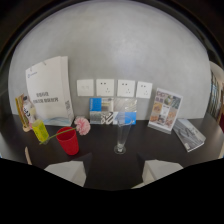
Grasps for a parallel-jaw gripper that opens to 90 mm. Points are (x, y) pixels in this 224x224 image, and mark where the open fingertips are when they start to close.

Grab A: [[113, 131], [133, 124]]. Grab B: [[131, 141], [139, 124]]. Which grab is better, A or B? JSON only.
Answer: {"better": "A", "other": "misses"}

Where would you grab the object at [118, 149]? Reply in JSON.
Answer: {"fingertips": [[109, 125], [137, 128]]}

